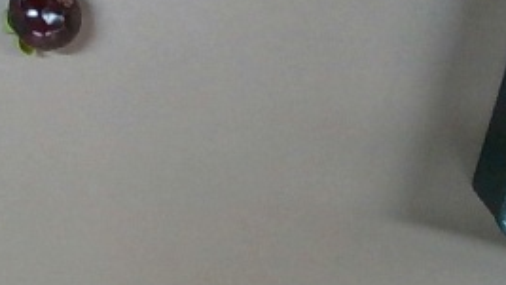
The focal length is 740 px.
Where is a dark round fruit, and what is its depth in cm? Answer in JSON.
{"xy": [42, 12], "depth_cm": 58.8}
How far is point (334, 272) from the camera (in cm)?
64.4
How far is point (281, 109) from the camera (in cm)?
63.3
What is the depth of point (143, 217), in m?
0.653
